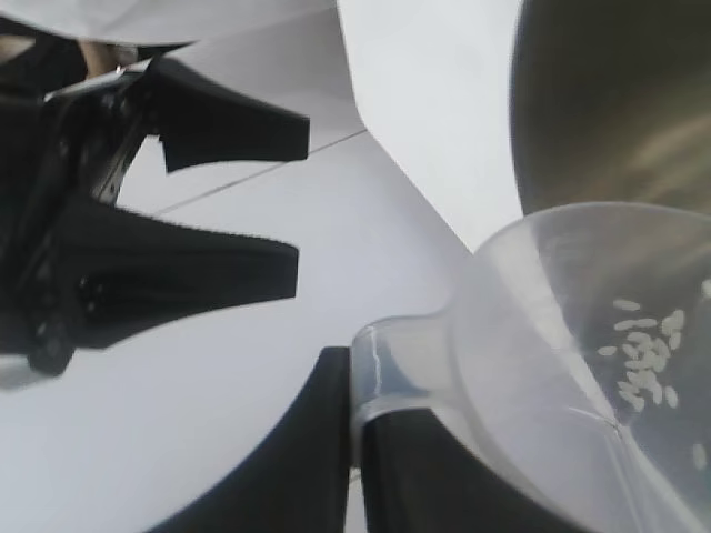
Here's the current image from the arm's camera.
Input: Guess how far the point at x=512, y=508 is from the lens. Tell me briefly.
Output: Depth: 2.6 inches.
Input: what depth is the point at x=29, y=234 at
Tell me briefly.
Output: Around 6.7 inches.
Input: please estimate depth for the point at x=30, y=496
Tell me briefly.
Output: 19.3 inches or so.
